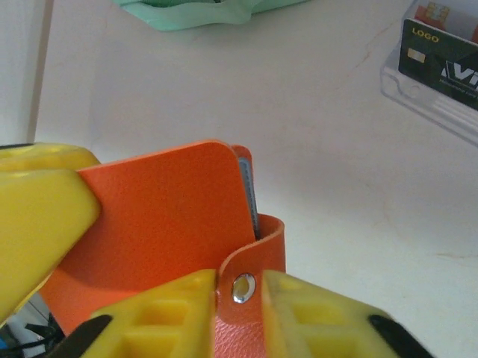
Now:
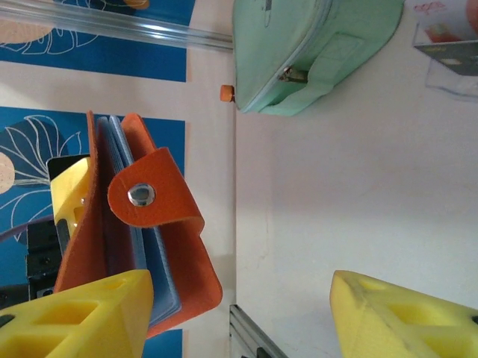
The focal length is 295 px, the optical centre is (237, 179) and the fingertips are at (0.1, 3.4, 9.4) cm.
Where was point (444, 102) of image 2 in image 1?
[371, 92]
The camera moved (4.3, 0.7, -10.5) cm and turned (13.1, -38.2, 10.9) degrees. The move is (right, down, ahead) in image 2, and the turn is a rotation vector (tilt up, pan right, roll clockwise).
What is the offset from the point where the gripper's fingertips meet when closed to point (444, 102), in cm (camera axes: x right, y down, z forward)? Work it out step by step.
Match in image 1: (371, 92)
Lens distortion: small
Corrected for the turn = (371, 92) rotated by (-13.1, 38.2, -10.9) degrees = (725, 53)
Parallax in x = 725 − 444 = 281 px
Pixels from centre = 725 − 237 = 488 px
Depth = (focal length × move right − pixels from centre × move ahead) ÷ parallax = (295 × 4.3 − 488 × (-10.5)) ÷ 281 = (1268.5 − (-5124)) ÷ 281 = 6392.5 ÷ 281 = 22.7 cm
Right of the camera ≈ 16.2 cm
Down from the camera ≈ -6.0 cm
From the fingertips = (right, down, depth) − fingertips = (16.2, -6.0, 22.7) − (0.1, 3.4, 9.4) = (16.1, -9.4, 13.3) cm
Between the fingers? no
